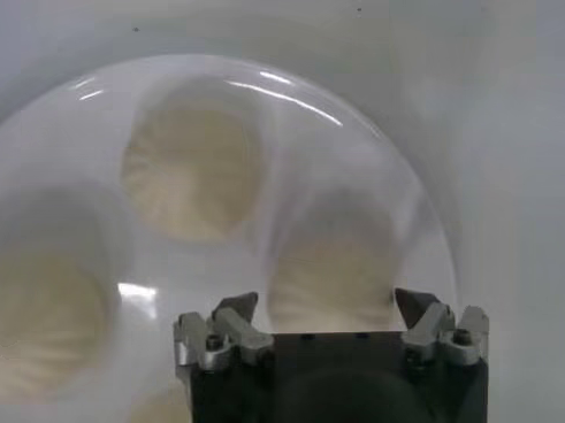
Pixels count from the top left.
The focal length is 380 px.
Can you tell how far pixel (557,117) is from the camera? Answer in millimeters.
Around 267 mm.
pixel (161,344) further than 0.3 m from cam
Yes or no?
no
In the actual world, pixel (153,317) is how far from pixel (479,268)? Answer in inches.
Looks like 8.8 in.
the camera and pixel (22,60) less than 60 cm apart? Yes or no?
yes
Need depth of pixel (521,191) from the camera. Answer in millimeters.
Around 263 mm.
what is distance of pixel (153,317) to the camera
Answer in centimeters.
That's 24.8 cm.
